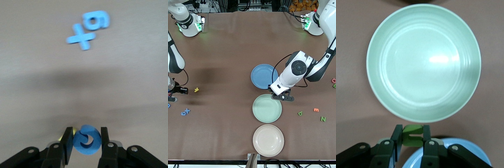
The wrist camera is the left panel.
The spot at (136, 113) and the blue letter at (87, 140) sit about 9.6 centimetres from each other.
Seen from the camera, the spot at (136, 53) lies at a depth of 19.2 centimetres.
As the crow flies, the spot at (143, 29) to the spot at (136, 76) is 6.8 centimetres.
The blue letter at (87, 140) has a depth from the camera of 15.2 centimetres.
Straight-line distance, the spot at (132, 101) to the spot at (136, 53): 7.3 centimetres.
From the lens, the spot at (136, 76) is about 19.7 centimetres away.
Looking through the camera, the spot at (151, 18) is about 18.2 centimetres away.
